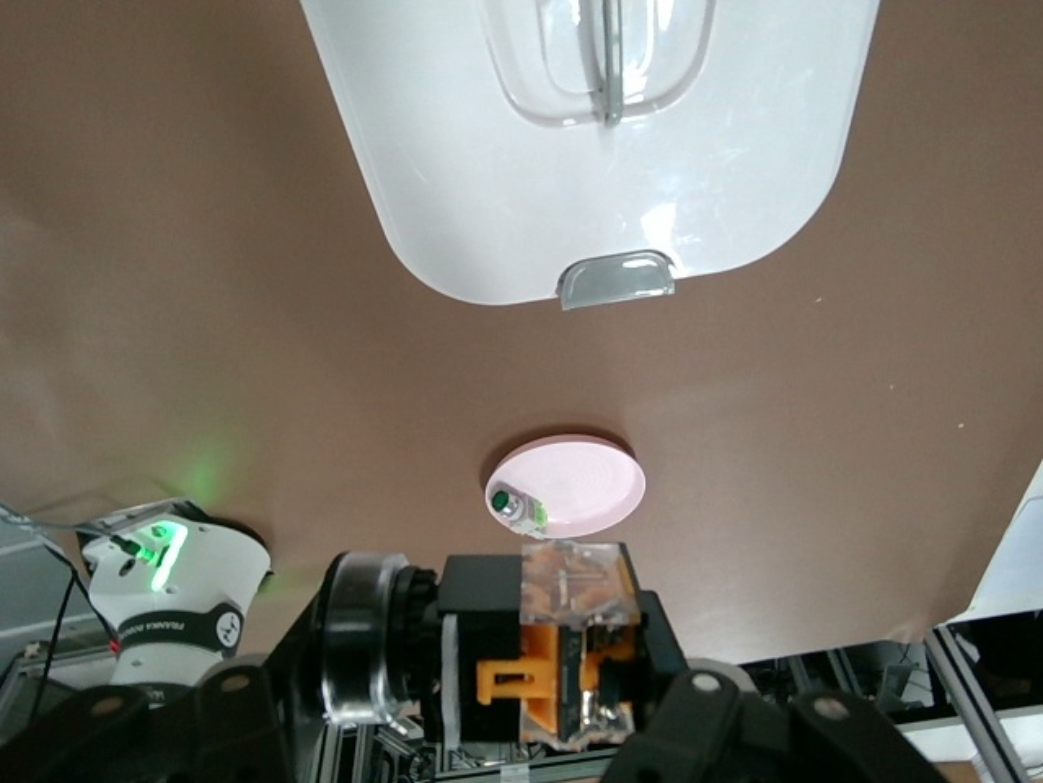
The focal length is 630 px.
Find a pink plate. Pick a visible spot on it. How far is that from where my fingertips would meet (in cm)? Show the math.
Where the fingertips would meet: pixel (487, 637), depth ~ 16.4 cm
Pink plate: pixel (589, 485), depth ~ 72.6 cm
Forward = object depth - fingertip depth = 72.6 - 16.4 = 56.2 cm
Right of the fingertips ~ 8.2 cm
Down from the fingertips ~ 3.7 cm
Straight-line distance = sqrt(forward**2 + right**2 + down**2) = sqrt(56.2**2 + 8.2**2 + 3.7**2) = 56.9 cm
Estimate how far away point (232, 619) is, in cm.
71.7
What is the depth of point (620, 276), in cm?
34.5
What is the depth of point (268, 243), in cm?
49.5
